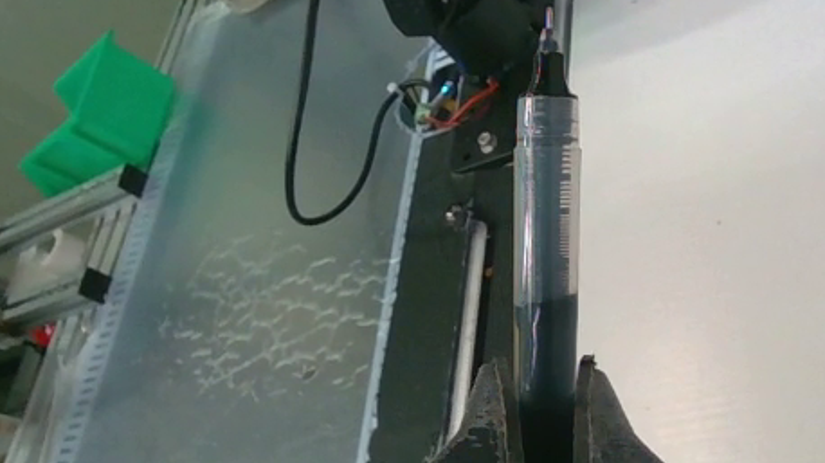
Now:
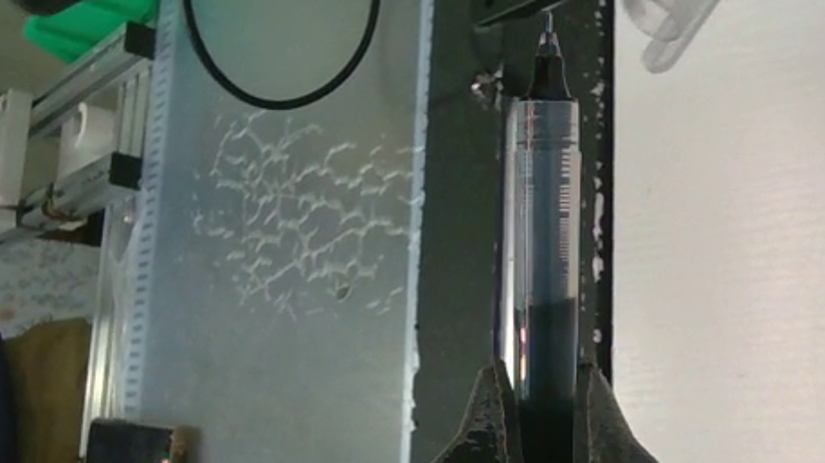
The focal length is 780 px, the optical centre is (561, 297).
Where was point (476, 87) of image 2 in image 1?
[450, 214]
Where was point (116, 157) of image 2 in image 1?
[88, 272]
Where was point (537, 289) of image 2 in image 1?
moved
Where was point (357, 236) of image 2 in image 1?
[329, 329]
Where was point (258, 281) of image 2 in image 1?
[222, 372]
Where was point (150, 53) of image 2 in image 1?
[139, 192]
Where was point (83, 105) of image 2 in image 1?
[58, 231]
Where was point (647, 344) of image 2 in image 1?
hidden
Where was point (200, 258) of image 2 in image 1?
[161, 358]
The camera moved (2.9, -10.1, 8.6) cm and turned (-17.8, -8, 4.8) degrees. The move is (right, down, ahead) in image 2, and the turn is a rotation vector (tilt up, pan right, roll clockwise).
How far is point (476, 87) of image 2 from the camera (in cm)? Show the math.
Same point in image 1: (450, 214)
Lens distortion: small
With the camera's turn undone = (450, 214) rotated by (17.8, 8, -4.8) degrees = (538, -40)
Shift in y = -40 − 87 = -127 px
Pixels from centre = -40 − 297 = -337 px
Depth = (focal length × move down − pixels from centre × move ahead) ÷ shift = (780 × (-10.1) − (-337) × 8.6) ÷ (-127) = (-7878 − (-2898.2)) ÷ (-127) = -4979.8 ÷ (-127) = 39.2 cm
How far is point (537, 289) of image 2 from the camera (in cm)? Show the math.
Same point in image 1: it moved, so can't triangulate
Depth ≈ 11.4 cm
